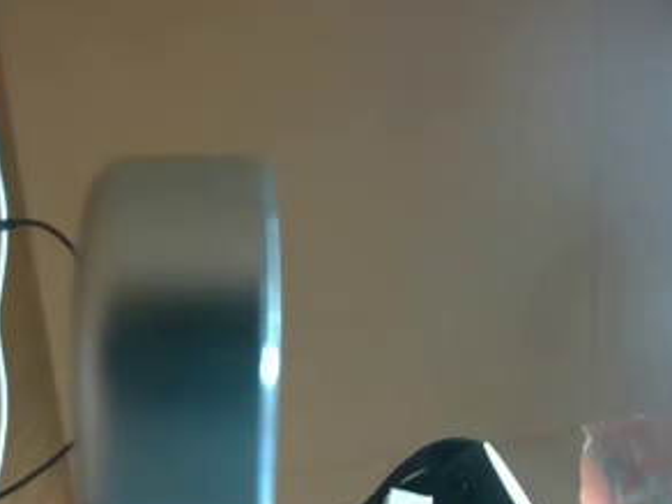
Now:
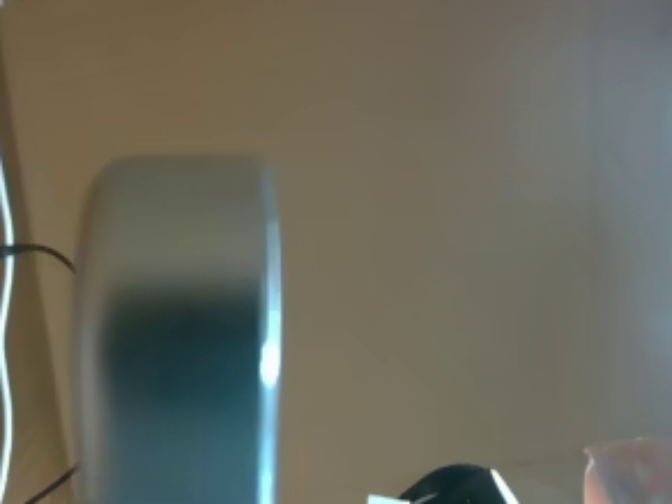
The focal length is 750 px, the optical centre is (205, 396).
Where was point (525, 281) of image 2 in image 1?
[525, 258]
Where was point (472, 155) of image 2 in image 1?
[473, 129]
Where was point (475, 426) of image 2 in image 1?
[473, 404]
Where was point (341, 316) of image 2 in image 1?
[339, 293]
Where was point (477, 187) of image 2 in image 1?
[477, 162]
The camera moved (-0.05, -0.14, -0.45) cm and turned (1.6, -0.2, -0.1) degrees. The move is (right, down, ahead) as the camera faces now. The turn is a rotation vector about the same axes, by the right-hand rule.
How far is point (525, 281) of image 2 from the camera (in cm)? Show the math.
In image 1: (525, 258)
Lens distortion: small
Corrected for the turn = (525, 258) rotated by (-1.6, 0.2, 0.1) degrees = (527, 280)
Shift in x = 527 − 525 = 2 px, too small to triangulate
Depth by eye ≈ 85.0 cm
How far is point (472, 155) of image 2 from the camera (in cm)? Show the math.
In image 1: (473, 129)
Lens distortion: small
Corrected for the turn = (473, 129) rotated by (-1.6, 0.2, 0.1) degrees = (474, 153)
Shift in x = 474 − 472 = 2 px, too small to triangulate
Depth by eye ≈ 81.3 cm
